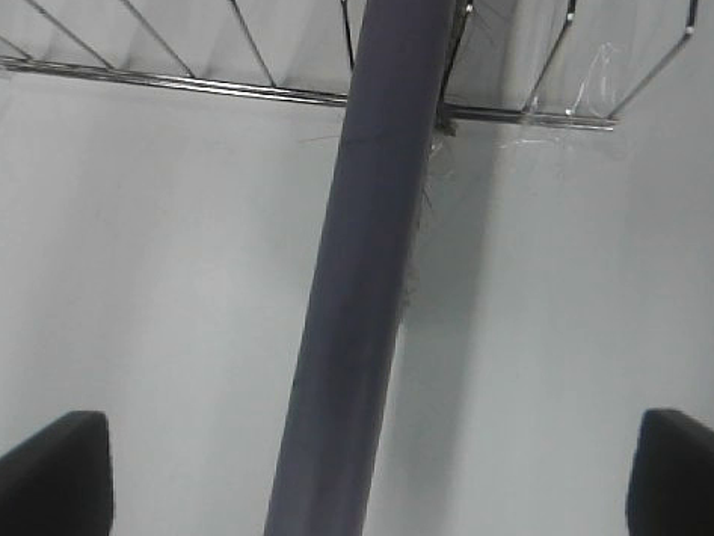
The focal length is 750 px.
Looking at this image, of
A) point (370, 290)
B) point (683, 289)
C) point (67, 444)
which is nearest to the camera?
point (67, 444)

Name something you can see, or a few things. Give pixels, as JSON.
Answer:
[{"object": "brush handle", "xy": [364, 264]}]

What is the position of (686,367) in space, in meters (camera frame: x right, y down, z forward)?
(0.146, 0.044, 0.333)

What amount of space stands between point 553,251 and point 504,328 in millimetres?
41

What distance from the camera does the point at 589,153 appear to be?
1.112 feet

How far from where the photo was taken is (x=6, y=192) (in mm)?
354

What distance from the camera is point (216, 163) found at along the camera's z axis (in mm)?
350

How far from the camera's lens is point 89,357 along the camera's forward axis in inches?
13.80

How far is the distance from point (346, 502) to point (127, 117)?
21.7 centimetres

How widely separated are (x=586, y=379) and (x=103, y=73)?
0.259m

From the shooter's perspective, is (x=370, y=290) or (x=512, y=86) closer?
(x=370, y=290)

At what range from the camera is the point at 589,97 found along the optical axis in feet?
1.115

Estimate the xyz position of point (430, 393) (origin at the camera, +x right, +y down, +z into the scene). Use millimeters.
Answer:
(33, 57, 340)

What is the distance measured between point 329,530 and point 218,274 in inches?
6.28

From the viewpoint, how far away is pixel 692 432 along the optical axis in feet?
0.351

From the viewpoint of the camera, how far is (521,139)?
34.1cm

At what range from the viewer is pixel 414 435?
0.341 metres

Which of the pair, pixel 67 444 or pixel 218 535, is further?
pixel 218 535
